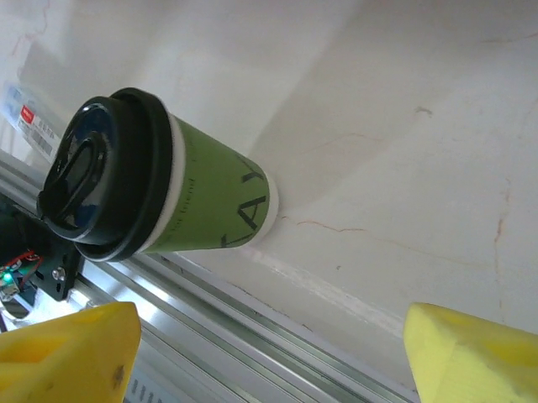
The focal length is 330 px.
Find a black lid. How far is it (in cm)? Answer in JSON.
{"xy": [102, 197], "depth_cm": 13.4}
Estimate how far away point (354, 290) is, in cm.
22.8
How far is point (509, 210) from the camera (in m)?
0.188
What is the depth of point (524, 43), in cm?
18.2
